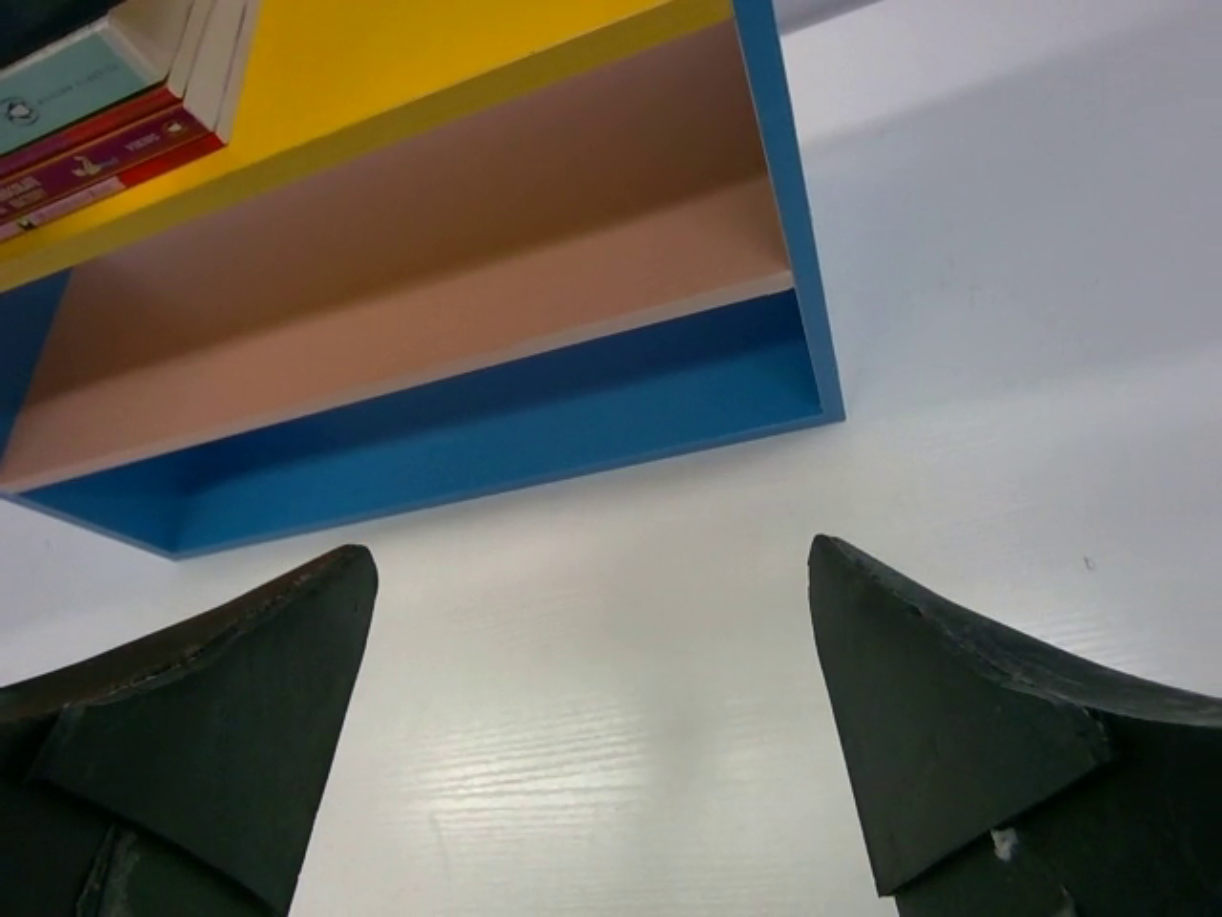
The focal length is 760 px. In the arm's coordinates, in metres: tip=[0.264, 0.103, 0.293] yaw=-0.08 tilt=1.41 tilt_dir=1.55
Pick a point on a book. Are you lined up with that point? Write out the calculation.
Book: at (121, 56)
Going straight down, the gripper lands at: (806, 759)
Gap right in the image ≈ -0.137 m
Gap up in the image ≈ 0.173 m
Image right, in the arm's axes = (cos(yaw), sin(yaw)) = (cos(-0.08), sin(-0.08)) = (0.997, -0.080)
Image up, in the arm's axes = (-sin(yaw), cos(yaw)) = (0.080, 0.997)
Move = gap right × image right + gap up × image up = -0.137 × (0.997, -0.080) + 0.173 × (0.080, 0.997) = (-0.123, 0.183) m
Target = tip + move = (0.264, 0.103) + (-0.123, 0.183) = (0.141, 0.286) m
Length of the move = √((-0.123)² + 0.183²) = 0.220 m
Lined up (within 0.02 m)? 0.220 ≥ 0.02, so no
